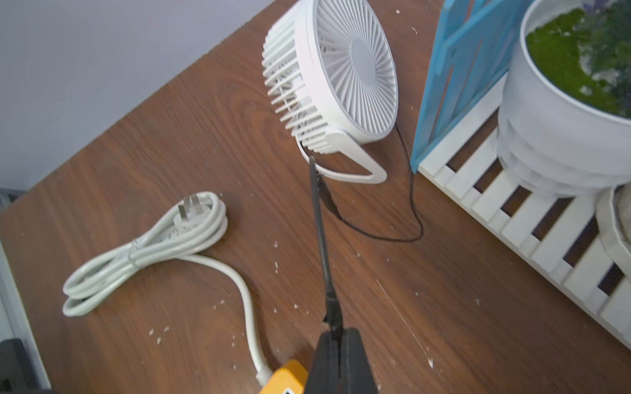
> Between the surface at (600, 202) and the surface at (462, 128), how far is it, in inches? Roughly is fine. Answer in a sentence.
The real-world distance between the surface at (462, 128) and the surface at (600, 202) is approximately 5 inches.
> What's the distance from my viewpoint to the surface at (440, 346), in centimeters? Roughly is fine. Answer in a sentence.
The surface at (440, 346) lies at roughly 22 centimeters from the camera.
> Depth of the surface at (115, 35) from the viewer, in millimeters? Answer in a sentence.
Seen from the camera, the surface at (115, 35) lies at a depth of 350 millimeters.
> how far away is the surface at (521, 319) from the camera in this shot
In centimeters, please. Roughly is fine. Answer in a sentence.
Relative to the camera, the surface at (521, 319) sits at a depth of 22 centimeters.
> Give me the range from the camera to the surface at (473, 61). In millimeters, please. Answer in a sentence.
From the viewpoint of this photo, the surface at (473, 61) is 198 millimeters away.
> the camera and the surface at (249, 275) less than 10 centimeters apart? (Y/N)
N
